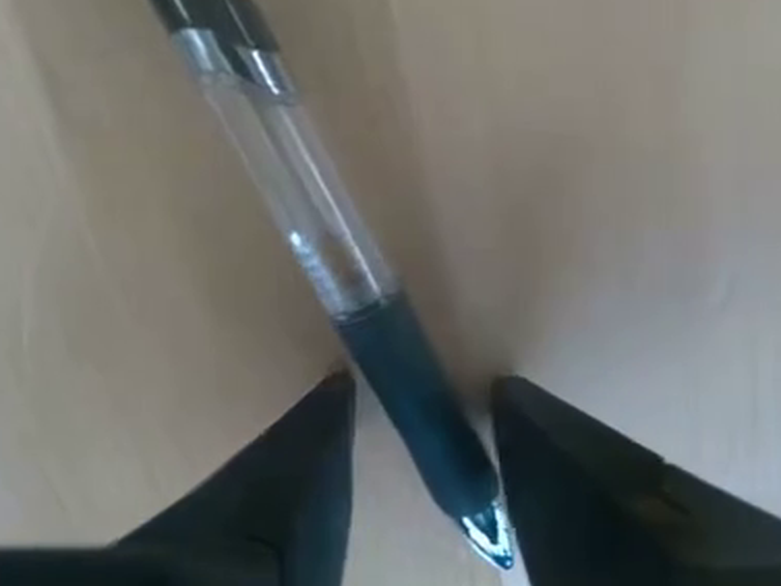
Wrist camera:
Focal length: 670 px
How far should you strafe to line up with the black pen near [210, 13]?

1.0 inches left.

